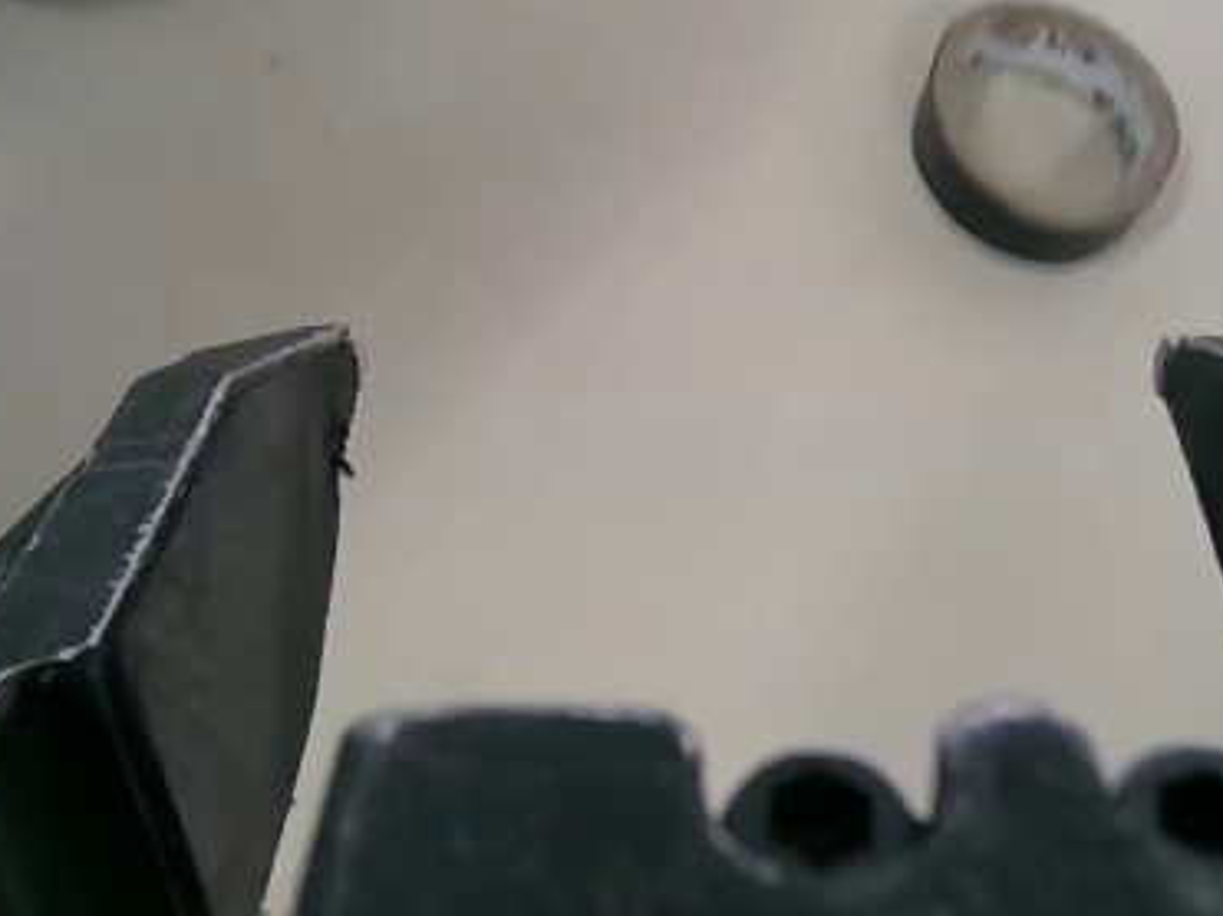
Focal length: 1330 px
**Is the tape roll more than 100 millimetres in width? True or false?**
False

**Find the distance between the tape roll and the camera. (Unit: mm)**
270 millimetres

